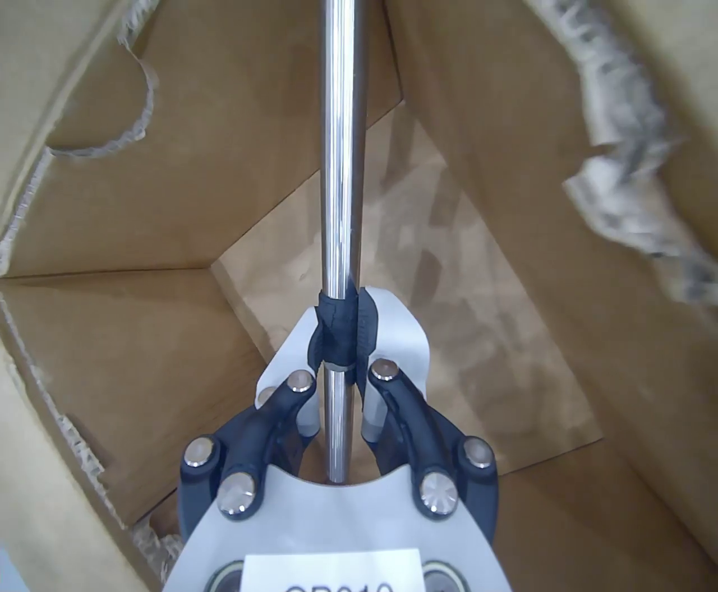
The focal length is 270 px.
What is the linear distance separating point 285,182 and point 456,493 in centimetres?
23.4

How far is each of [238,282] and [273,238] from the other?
0.059 meters

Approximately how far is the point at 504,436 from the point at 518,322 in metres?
0.097

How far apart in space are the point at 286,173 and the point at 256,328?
0.486 ft

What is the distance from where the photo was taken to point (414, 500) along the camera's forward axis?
2.44 inches

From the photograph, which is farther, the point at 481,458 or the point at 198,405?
the point at 198,405

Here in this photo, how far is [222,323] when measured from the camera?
258 mm

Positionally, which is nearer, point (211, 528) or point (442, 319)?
point (211, 528)

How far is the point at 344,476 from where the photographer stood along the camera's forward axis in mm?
151

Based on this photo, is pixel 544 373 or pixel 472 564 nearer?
pixel 472 564

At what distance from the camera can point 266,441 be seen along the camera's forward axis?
72mm

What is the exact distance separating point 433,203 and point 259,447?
0.197m

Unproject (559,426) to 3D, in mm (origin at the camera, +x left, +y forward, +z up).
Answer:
(-168, 207, -102)

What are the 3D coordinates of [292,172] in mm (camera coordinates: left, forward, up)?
(48, 221, 105)

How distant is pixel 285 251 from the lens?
0.821 ft

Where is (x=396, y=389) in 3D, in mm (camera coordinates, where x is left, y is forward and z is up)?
(-14, 82, -28)

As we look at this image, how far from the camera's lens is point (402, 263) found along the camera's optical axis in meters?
0.218

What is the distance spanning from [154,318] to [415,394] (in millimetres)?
215

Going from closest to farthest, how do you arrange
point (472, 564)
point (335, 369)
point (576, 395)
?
point (472, 564), point (335, 369), point (576, 395)

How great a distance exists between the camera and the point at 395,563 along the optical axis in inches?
2.04

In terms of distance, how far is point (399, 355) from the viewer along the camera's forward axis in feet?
0.308

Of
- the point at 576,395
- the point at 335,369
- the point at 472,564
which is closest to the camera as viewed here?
the point at 472,564

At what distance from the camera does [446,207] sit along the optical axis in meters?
0.203
